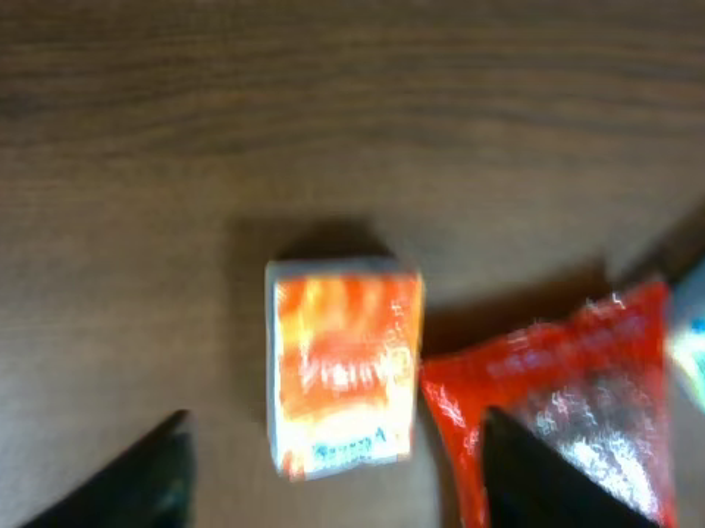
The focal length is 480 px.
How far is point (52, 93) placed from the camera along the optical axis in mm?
154

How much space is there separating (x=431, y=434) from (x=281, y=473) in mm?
70

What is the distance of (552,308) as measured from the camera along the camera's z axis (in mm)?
217

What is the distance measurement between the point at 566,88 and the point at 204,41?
14.0 cm

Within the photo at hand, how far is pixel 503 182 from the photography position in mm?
197

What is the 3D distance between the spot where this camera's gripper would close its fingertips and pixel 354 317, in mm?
78

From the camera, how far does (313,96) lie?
172 mm

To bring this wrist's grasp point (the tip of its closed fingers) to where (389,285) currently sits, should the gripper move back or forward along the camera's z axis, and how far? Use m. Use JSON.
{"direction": "forward", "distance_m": 0.077}

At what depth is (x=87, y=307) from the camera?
17.3 centimetres

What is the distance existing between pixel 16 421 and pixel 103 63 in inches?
5.38

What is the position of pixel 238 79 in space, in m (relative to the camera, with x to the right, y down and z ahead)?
(-0.040, -0.064, 0.166)

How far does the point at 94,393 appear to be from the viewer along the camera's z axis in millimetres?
181

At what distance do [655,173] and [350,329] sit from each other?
0.154 m

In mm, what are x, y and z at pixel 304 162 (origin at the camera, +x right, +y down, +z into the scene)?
(-18, -38, 177)

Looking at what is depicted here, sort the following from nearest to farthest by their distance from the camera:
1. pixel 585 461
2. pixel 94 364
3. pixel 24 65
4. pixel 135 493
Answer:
pixel 135 493
pixel 24 65
pixel 94 364
pixel 585 461

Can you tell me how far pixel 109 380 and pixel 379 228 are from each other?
0.397 ft

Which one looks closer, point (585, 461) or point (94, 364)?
point (94, 364)

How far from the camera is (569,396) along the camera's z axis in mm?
195

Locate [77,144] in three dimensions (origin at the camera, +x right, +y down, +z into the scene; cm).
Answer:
(-9.4, -4.1, 15.9)

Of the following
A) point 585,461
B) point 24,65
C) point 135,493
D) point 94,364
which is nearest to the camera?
point 135,493

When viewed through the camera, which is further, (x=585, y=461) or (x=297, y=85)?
(x=585, y=461)

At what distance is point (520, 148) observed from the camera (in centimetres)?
19.5

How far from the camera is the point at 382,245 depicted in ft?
0.631

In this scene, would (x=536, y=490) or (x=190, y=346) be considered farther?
(x=190, y=346)

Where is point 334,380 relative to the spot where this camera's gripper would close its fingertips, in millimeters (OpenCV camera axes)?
(-4, 9, 81)

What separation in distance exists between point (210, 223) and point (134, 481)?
0.394 feet

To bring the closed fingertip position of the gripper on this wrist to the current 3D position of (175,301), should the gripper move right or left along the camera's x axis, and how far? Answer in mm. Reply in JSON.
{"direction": "left", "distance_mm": 64}
